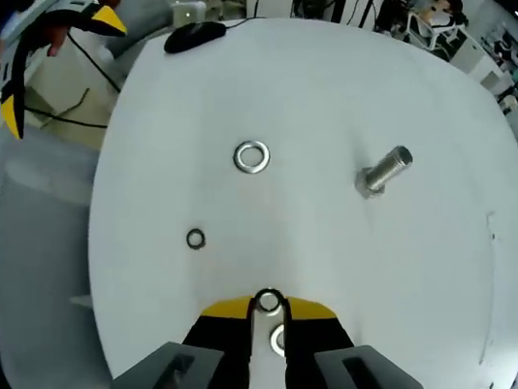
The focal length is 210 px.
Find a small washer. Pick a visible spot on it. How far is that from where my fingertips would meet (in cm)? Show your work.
Where the fingertips would meet: pixel (266, 303), depth ≈ 12.5 cm
Small washer: pixel (251, 170), depth ≈ 18.8 cm
Forward = object depth - fingertip depth = 18.8 - 12.5 = 6.3 cm
Right of the fingertips ≈ -1.2 cm
Down from the fingertips ≈ -9.7 cm
Straight-line distance = √(forward² + right² + down²) = √(6.3² + (-1.2)² + (-9.7)²) = 11.6 cm
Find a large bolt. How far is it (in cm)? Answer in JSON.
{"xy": [371, 180], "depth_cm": 16.6}
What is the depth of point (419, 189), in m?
0.185
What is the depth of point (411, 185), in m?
0.186
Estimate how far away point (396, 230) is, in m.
0.174
